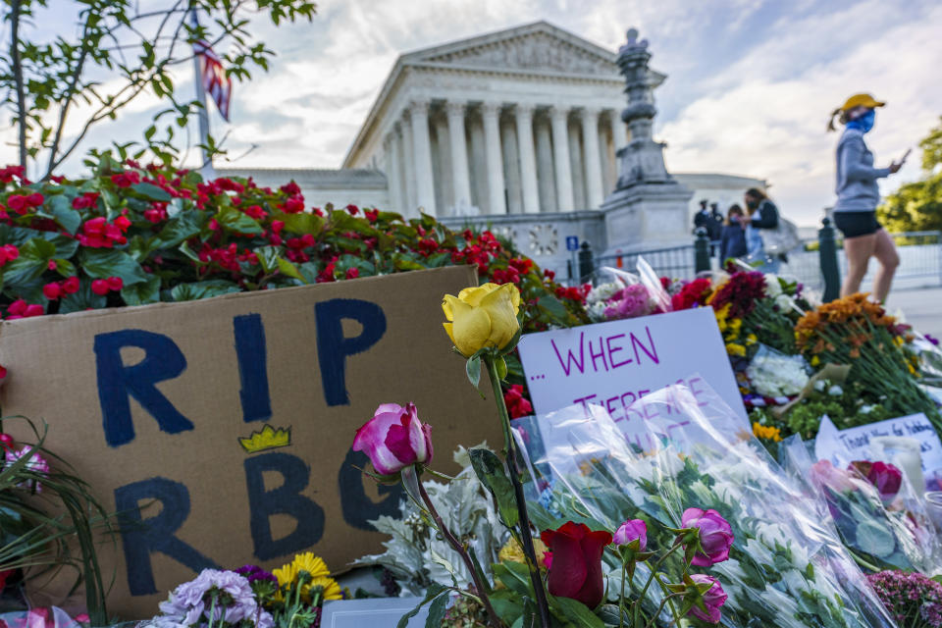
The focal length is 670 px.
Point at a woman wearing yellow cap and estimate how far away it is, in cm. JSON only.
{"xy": [861, 198], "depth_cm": 465.2}
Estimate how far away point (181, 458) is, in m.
1.708
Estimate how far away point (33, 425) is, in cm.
160.7
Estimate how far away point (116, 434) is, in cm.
168.5
